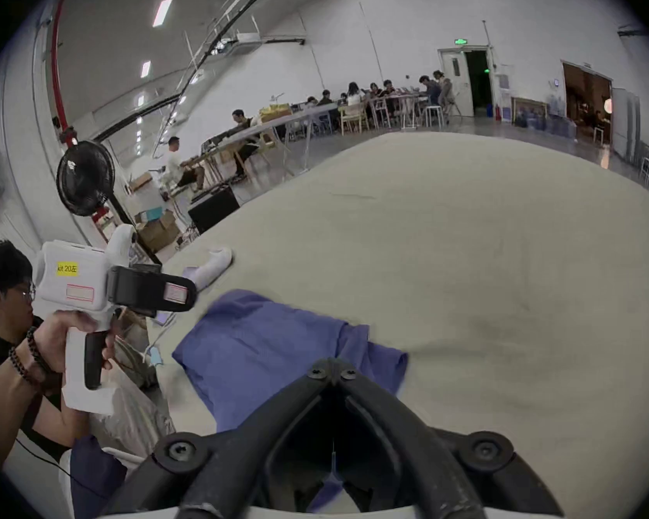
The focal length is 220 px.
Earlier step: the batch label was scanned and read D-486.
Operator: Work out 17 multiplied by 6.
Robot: 102
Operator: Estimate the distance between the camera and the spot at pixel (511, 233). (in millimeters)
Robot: 295
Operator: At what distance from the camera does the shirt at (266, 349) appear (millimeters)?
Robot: 258
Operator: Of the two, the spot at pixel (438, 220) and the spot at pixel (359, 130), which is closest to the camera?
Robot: spot at pixel (438, 220)
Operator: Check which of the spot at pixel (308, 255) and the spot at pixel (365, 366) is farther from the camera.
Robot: spot at pixel (308, 255)
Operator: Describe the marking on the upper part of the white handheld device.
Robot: It has a small yellow label with dark print on it.
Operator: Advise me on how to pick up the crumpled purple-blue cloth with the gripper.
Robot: Pinch a raised fold of the cloth between the jaws and lift it slowly so it doesn't slip.
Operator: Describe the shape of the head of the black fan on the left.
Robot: The fan's head is round.
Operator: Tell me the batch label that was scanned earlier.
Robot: The scanned batch label was D-486.
